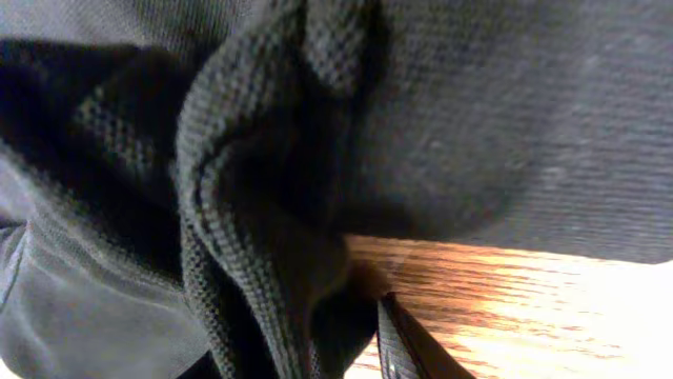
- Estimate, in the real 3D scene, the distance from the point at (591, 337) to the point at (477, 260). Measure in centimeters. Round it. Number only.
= 3
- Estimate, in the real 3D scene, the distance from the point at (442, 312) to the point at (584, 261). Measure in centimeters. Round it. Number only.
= 3
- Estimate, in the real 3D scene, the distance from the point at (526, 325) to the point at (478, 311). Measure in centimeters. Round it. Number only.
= 1
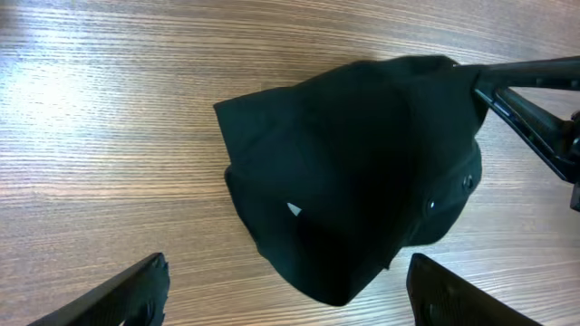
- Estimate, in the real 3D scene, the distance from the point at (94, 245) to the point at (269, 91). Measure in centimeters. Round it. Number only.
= 19
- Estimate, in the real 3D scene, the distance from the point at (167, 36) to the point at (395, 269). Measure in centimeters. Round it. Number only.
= 33
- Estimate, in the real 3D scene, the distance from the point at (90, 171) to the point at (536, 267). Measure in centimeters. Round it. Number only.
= 57
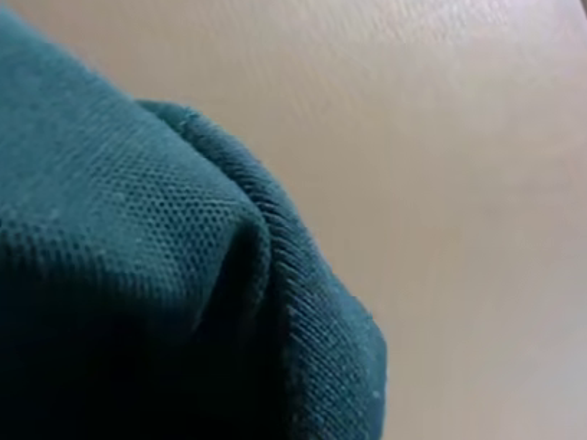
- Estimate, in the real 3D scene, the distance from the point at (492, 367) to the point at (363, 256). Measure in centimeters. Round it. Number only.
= 16
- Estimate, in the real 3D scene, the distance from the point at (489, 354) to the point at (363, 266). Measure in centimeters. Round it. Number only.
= 15
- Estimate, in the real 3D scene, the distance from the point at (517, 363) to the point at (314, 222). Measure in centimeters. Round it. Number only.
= 23
